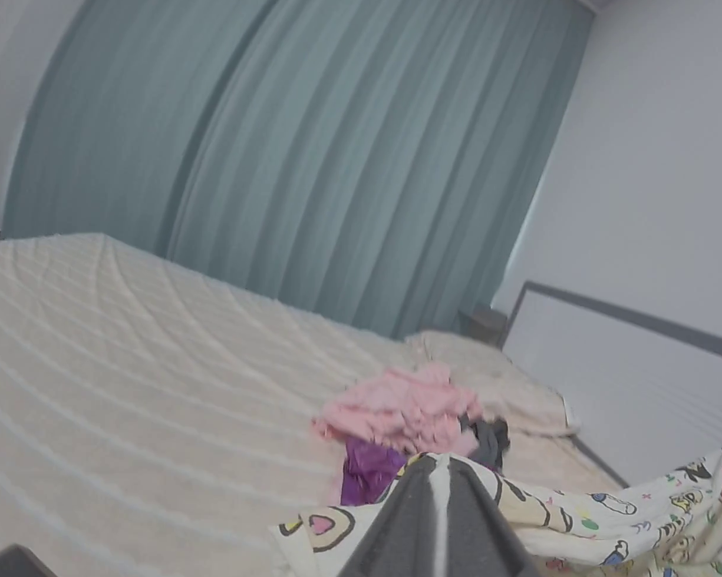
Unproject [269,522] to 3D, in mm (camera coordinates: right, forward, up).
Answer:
(-127, 319, -281)

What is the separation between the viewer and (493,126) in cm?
146.3

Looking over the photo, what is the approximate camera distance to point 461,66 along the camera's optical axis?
1.397m

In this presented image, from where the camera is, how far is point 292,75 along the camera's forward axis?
1395 millimetres

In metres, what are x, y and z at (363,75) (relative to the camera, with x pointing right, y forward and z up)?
(-0.033, 1.400, 1.080)

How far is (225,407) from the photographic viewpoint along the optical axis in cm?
52.0

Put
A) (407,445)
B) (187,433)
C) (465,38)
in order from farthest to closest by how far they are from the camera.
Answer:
(465,38) → (407,445) → (187,433)

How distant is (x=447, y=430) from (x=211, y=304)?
809 millimetres

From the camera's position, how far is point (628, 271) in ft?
2.403

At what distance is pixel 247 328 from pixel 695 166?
4.737 feet

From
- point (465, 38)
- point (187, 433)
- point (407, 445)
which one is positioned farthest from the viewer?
point (465, 38)

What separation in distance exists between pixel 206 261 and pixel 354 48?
1.304m

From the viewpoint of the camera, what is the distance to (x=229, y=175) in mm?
1472

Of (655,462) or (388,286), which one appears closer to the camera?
(655,462)

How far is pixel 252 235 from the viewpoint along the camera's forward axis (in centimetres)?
151.7

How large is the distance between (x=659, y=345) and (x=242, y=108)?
1938 mm

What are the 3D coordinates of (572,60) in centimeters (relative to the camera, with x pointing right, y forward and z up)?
(122.3, 135.8, 148.9)

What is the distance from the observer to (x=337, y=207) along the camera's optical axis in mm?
1500

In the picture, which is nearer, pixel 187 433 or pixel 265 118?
pixel 187 433

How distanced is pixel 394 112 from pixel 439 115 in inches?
9.51

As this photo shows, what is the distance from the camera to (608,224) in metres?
0.883

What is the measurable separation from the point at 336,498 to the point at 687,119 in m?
1.422

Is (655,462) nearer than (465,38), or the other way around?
(655,462)
